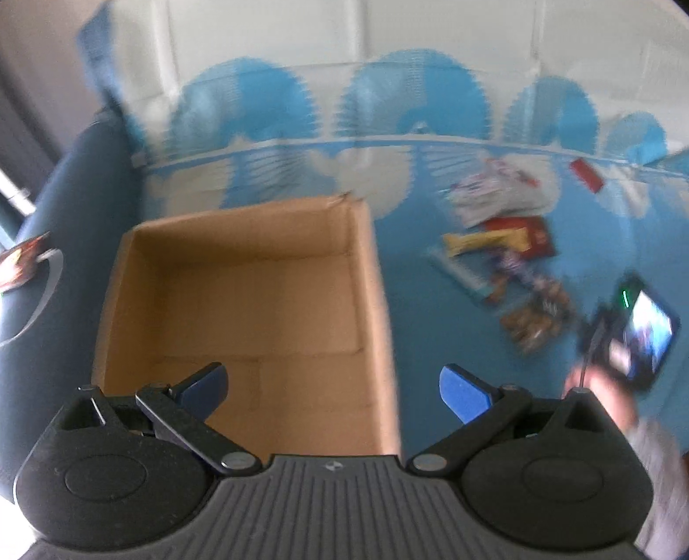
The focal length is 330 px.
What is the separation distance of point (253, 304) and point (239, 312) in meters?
0.020

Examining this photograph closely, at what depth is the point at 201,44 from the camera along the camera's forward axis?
1.272 ft

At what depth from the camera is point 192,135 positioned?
1.578 feet

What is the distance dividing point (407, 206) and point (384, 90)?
19.7 centimetres

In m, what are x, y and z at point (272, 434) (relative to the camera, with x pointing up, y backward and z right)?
(-0.166, -0.318, -0.077)

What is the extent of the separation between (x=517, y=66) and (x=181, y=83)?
0.580m

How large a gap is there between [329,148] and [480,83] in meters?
0.292

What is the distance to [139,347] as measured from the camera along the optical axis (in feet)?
1.086

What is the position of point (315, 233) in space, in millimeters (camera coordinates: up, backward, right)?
(55, -382, -34)

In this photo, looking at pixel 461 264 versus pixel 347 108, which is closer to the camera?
pixel 461 264

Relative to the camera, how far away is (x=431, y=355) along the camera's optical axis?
38.1cm

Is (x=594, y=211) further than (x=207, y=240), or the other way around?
(x=594, y=211)

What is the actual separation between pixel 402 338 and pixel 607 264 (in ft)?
1.265

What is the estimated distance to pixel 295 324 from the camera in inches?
15.00

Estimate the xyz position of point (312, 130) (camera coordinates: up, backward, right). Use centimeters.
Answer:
(24.6, -49.6, -5.2)

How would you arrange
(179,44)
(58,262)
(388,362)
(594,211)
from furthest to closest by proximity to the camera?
(594,211), (179,44), (58,262), (388,362)

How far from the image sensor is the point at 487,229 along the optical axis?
45.8 centimetres

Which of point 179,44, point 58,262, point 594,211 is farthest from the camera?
point 594,211

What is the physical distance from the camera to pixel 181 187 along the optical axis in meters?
0.507

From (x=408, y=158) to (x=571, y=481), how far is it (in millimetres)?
534

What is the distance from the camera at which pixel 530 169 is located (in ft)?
1.691

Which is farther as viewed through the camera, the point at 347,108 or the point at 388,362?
the point at 347,108

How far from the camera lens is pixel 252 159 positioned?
1.657 feet
